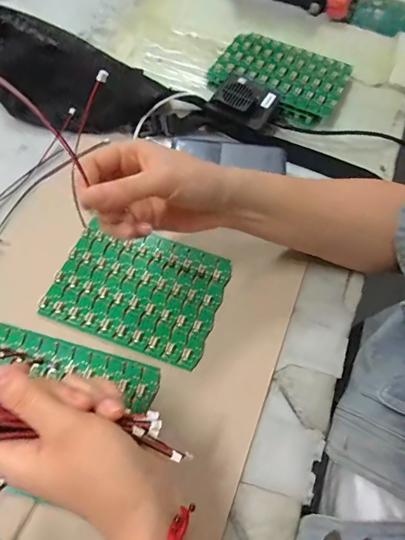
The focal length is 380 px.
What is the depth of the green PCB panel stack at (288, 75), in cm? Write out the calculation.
Edge pixels: (223, 51), (337, 103)
Real size ≈ 18.2 cm
Size in the image = √((337 - 223)² + (103 - 51)²) = 125 px
Distance = focal length · real size / size in the image = 380 · 18.2 / 125 = 55.3 cm
